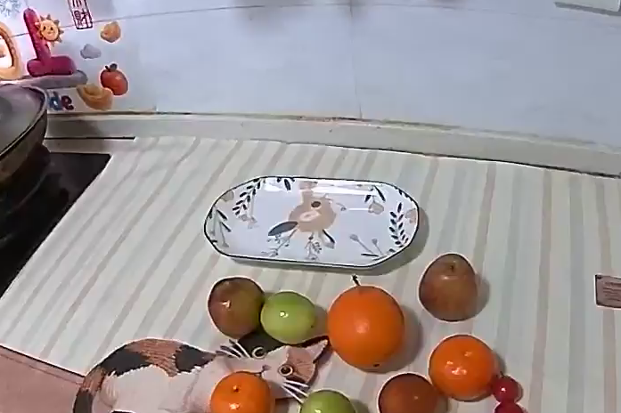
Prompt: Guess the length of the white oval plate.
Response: 0.280 m.

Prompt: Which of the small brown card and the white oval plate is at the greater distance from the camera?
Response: The white oval plate.

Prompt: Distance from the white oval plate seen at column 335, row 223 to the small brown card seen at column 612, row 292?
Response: 0.357 m.

